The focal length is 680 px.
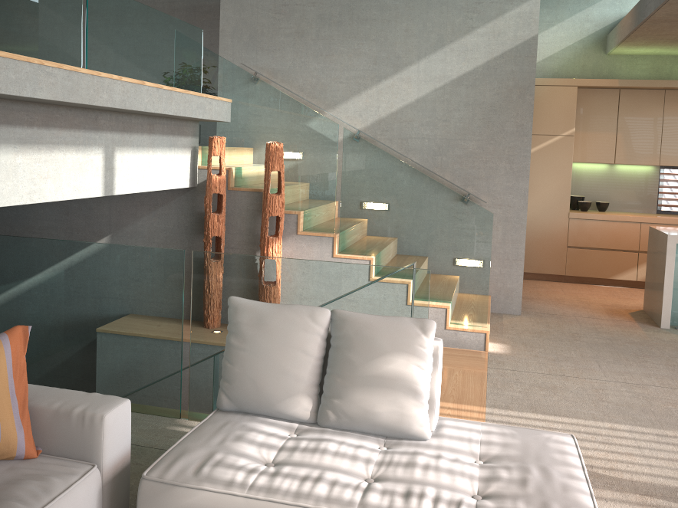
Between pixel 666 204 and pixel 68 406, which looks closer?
pixel 68 406

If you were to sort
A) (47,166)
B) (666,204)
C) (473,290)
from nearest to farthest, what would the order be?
(47,166) < (473,290) < (666,204)

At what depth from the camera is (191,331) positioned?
3.87m

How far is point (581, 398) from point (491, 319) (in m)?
2.06

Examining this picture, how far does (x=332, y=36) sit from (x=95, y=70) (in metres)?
3.59

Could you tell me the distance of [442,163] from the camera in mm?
6813

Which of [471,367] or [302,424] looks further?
[471,367]

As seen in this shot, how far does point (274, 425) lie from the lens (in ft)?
9.74

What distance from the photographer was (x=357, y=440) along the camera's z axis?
2865 millimetres

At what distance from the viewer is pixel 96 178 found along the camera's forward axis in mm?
4405

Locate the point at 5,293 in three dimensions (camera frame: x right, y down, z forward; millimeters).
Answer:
(-2024, 240, 4122)

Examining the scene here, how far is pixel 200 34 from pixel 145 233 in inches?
72.7

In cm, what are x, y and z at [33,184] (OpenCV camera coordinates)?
(-173, -40, 380)

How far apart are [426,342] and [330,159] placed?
3.07 m

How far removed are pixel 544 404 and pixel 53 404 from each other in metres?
3.06

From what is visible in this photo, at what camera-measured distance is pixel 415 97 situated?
6.78m

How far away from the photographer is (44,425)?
8.49 feet

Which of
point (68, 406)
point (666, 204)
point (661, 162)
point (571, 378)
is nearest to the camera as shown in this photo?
point (68, 406)

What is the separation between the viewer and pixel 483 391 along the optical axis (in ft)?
15.3

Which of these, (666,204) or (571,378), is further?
(666,204)

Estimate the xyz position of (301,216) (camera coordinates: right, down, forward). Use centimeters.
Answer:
(-32, -32, 576)

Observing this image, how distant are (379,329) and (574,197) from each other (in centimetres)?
671

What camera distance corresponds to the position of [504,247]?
22.3ft
